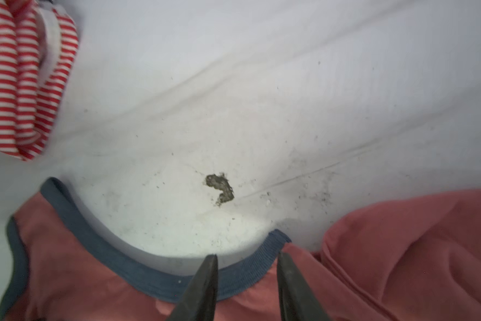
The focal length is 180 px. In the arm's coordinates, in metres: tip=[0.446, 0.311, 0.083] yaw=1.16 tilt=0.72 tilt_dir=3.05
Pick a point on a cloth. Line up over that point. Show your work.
Cloth: pixel (32, 33)
Spot straight below the gripper: (262, 240)
Error right in the image ≈ -0.259 m
Error up in the image ≈ 0.208 m
Image right, in the arm's axes = (cos(yaw), sin(yaw)) = (cos(1.16), sin(1.16)) = (0.399, 0.917)
Image up, in the arm's axes = (-sin(yaw), cos(yaw)) = (-0.917, 0.399)
Move = error right * image right + error up * image up = -0.259 * (0.399, 0.917) + 0.208 * (-0.917, 0.399) = (-0.294, -0.155) m
Target = tip + move = (0.446, 0.311) + (-0.294, -0.155) = (0.152, 0.156) m
Distance to move = sqrt((-0.294)^2 + (-0.155)^2) = 0.332 m
Lined up before moving (within 0.02 m)? 0.332 >= 0.02, so no
